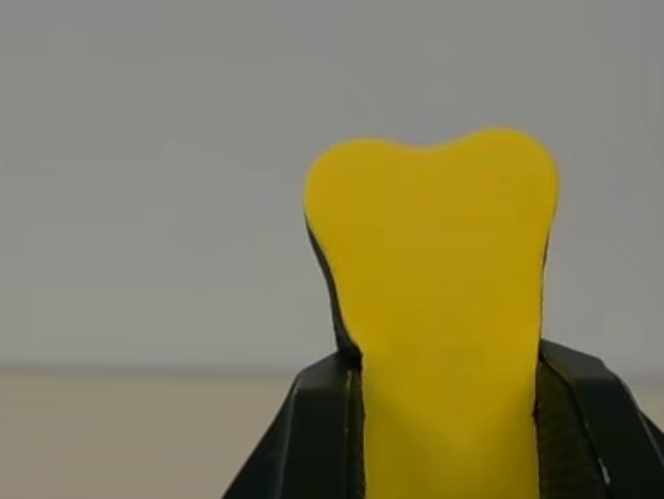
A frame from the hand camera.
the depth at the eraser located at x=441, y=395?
Depth: 9.0 centimetres.

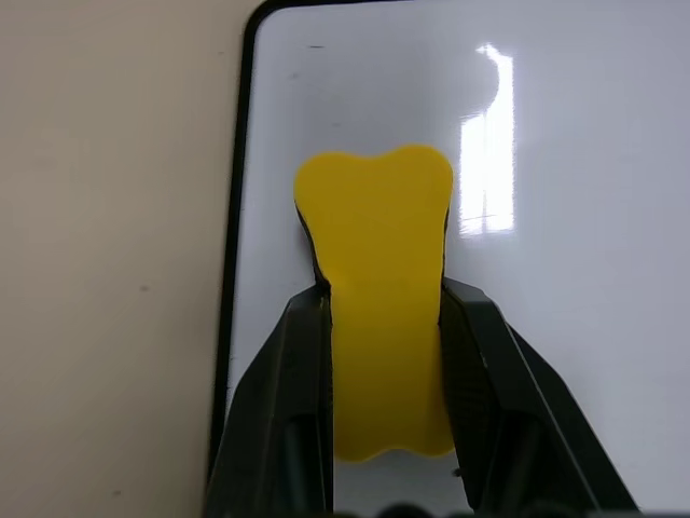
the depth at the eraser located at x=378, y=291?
Depth: 8.9 centimetres.

